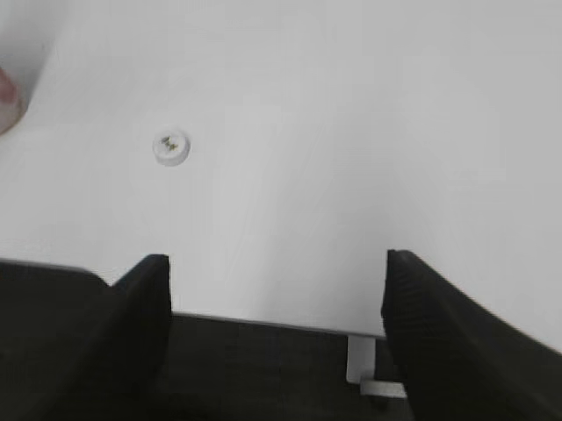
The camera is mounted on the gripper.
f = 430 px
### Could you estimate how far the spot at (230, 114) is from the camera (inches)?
15.2

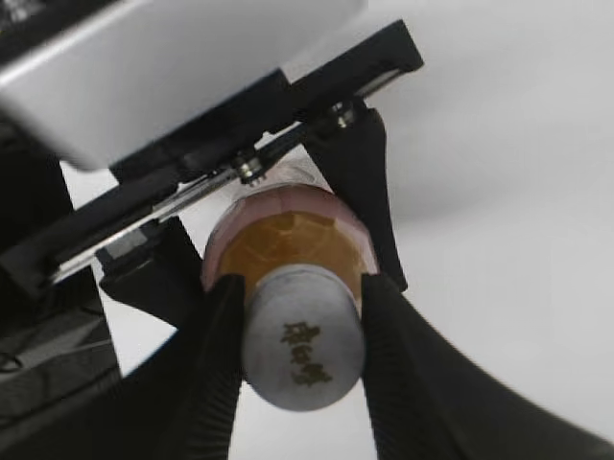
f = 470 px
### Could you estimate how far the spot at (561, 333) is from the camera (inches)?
13.4

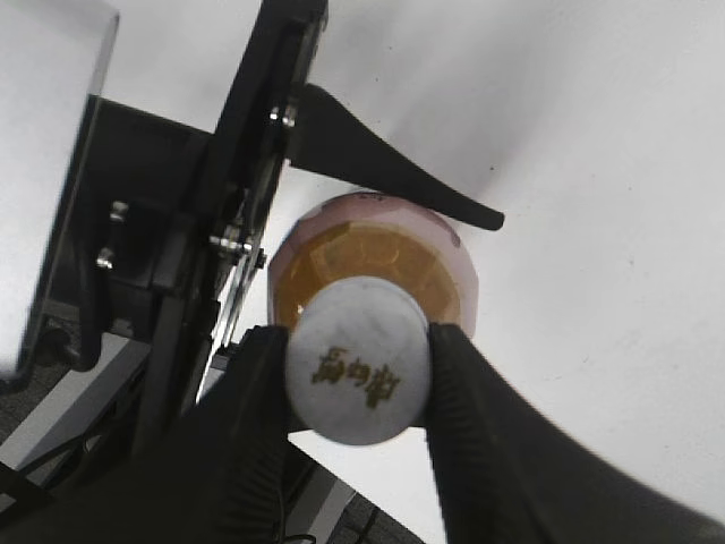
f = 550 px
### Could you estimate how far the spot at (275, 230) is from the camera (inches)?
12.8

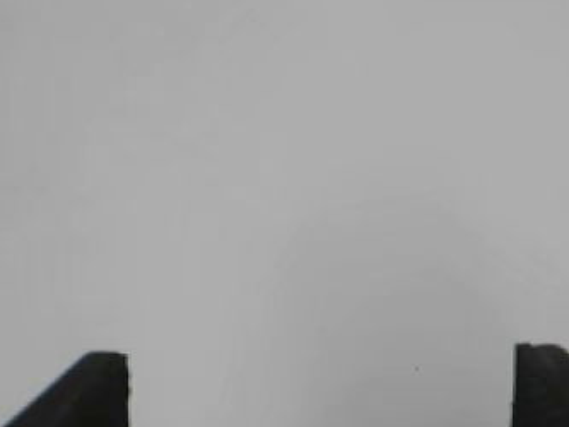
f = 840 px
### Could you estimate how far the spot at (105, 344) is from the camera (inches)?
15.0

